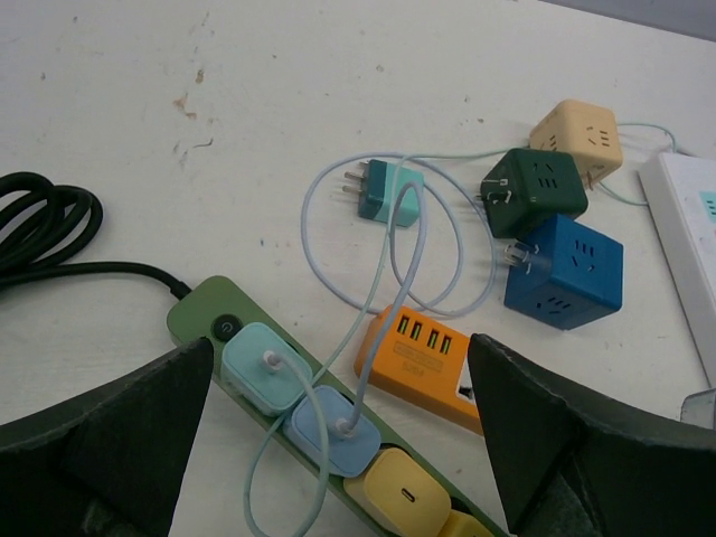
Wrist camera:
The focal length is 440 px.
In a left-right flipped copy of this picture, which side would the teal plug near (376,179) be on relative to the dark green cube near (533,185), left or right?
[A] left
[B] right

B

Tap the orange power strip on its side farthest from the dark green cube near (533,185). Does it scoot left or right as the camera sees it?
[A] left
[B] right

B

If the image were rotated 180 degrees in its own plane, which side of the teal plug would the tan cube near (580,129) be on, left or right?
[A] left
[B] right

A

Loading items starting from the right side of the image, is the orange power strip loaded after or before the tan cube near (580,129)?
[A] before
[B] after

B

